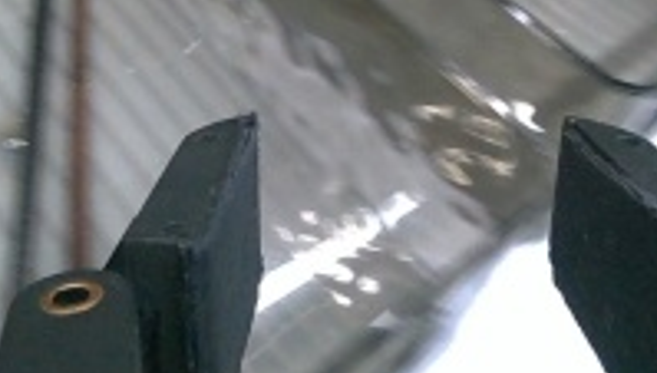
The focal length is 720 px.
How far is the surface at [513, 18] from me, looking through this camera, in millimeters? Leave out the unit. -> 177
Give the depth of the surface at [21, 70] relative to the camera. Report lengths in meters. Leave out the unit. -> 0.240
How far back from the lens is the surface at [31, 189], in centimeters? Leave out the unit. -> 21.7
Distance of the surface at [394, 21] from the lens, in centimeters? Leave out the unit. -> 17.1
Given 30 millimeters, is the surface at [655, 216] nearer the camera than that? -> nope
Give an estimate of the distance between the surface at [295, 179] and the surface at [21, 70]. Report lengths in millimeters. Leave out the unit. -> 100
